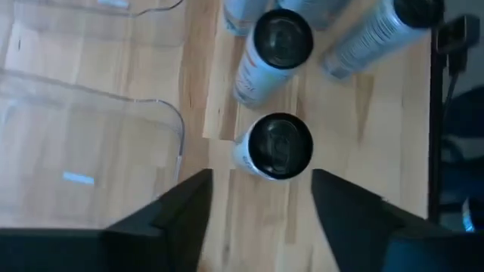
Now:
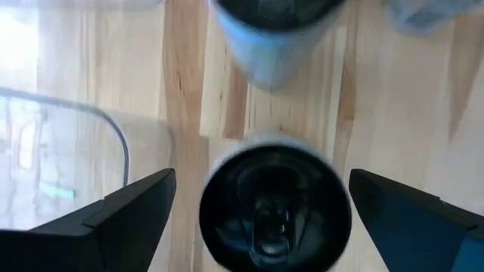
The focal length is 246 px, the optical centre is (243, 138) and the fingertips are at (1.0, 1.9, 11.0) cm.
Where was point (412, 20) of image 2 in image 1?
[334, 75]
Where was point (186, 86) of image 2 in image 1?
[194, 103]
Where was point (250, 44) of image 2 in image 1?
[267, 72]
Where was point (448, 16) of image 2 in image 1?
[351, 73]
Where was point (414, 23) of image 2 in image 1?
[335, 76]
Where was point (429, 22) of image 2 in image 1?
[343, 76]
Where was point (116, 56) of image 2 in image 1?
[143, 78]
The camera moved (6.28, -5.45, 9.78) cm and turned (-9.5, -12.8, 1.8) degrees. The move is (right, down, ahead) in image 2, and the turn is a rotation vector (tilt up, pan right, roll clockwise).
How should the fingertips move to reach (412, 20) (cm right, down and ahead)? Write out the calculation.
Same point in image 1: (334, 75)
Lens distortion: small
With the camera's turn undone = (334, 75) rotated by (9.5, 12.8, -1.8) degrees = (409, 13)
Parallax in y = 13 - 20 = -7 px, too small to triangulate
Depth by eye ≈ 20.6 cm
Right of the camera ≈ 14.4 cm
Down from the camera ≈ -10.0 cm
Offset = (right, down, depth) - fingertips = (14.4, -10.0, 20.6) - (1.0, 1.9, 11.0) = (13.4, -11.9, 9.6) cm
Between the fingers? no
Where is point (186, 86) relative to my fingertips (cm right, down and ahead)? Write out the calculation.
Same point in image 1: (194, 103)
Lens distortion: small
With the camera's turn undone = (194, 103) rotated by (9.5, 12.8, -1.8) degrees = (247, 62)
Parallax in x = 247 - 186 = 61 px
Pixels from centre = 247 - 243 = 4 px
Depth = (focal length * move right - pixels from centre * move ahead) / parallax = (246 * 6.28 - 4 * 9.78) / 61 = (1544.88 - 39.12) / 61 = 1505.76 / 61 = 24.7 cm
Right of the camera = (x - centre x) * depth / focal length = (186 - 243) * 24.7 / 246 = -5.7 cm
Down from the camera = (y - centre y) * depth / focal length = (86 - 138) * 24.7 / 246 = -5.2 cm
Offset = (right, down, depth) - fingertips = (-5.7, -5.2, 24.7) - (1.0, 1.9, 11.0) = (-6.7, -7.1, 13.7) cm
Between the fingers? no
